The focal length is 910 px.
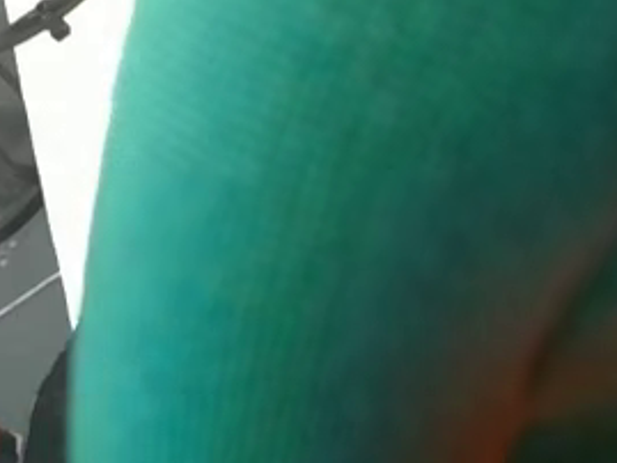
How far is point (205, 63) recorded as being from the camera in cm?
5.1

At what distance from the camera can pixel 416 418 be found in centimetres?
5.6

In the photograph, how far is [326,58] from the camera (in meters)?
0.050

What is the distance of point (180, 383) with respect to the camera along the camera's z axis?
0.053 metres

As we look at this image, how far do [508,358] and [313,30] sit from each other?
0.025 meters

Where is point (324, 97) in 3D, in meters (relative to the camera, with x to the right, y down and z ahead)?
(0.001, -0.007, 0.050)

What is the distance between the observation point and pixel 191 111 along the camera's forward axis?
0.168 ft

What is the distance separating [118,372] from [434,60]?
2.6 centimetres

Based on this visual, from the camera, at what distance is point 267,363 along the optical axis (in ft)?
0.170

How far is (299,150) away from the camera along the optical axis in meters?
0.050

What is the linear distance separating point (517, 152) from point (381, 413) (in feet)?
0.056

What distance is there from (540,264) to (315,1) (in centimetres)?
2.1

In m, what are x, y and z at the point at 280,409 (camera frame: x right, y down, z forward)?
(-0.002, 0.010, 0.053)

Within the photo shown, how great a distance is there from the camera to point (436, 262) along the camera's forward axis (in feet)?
0.175

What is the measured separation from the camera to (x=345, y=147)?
0.165ft

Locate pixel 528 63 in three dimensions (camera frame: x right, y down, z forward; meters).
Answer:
(0.012, -0.010, 0.052)
